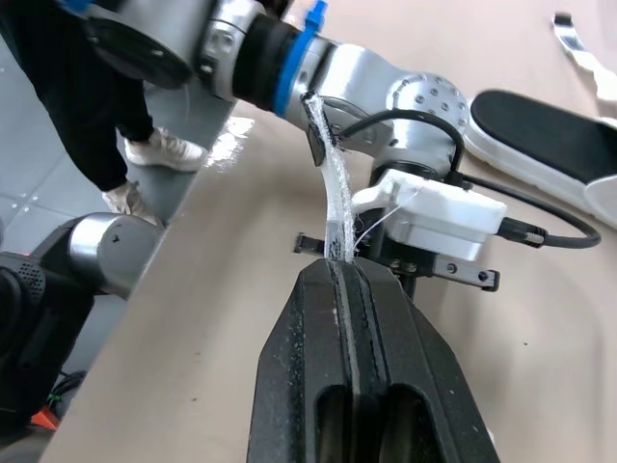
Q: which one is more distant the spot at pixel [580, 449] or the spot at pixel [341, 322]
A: The spot at pixel [580, 449].
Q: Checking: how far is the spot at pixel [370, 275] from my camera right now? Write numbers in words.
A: Eight centimetres.
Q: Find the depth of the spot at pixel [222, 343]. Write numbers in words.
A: Twenty-five centimetres.
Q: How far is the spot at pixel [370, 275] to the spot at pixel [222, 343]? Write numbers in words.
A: Twenty centimetres.
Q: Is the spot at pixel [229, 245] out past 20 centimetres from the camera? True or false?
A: True.
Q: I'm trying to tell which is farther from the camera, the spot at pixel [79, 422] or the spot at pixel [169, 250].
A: The spot at pixel [169, 250].
